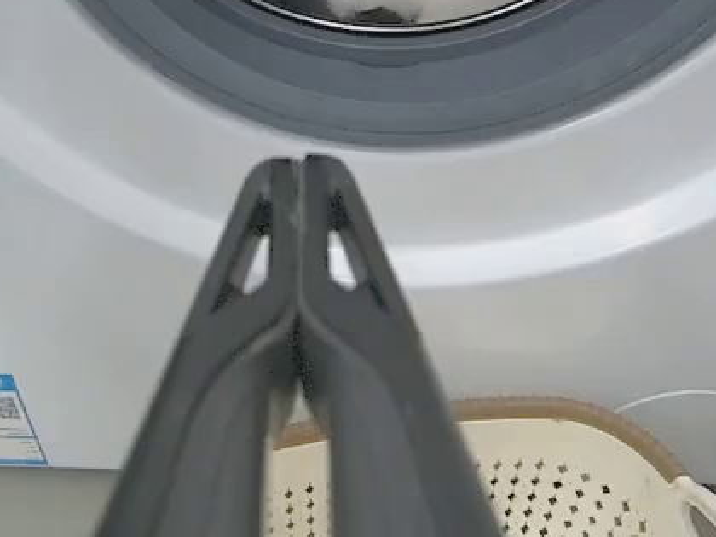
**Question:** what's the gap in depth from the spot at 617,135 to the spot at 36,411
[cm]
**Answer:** Roughly 14.1cm farther from the camera.

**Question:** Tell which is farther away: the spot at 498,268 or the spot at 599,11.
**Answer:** The spot at 498,268 is the farther one.

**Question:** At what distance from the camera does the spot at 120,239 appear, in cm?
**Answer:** Its depth is about 42.5cm.

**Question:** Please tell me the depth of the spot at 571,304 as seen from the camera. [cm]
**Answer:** The spot at 571,304 sits about 46.1cm away.

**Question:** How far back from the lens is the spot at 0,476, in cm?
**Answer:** Looks like 62.2cm.

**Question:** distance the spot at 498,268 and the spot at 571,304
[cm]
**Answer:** Roughly 4.7cm.

